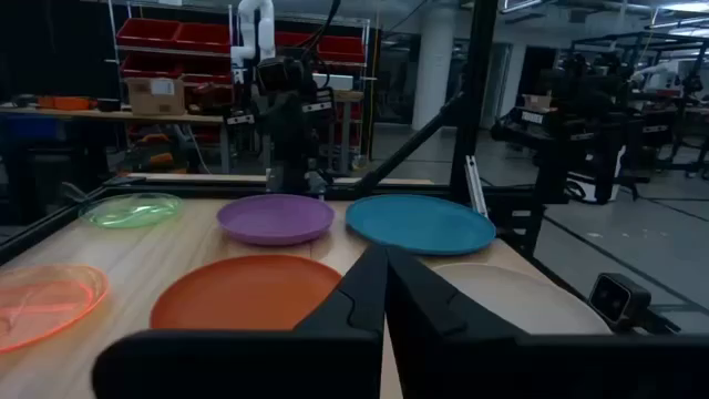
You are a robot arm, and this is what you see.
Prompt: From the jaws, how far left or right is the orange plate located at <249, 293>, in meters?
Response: 0.139 m left.

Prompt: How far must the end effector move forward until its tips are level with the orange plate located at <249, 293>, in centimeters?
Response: Around 26.8 cm.

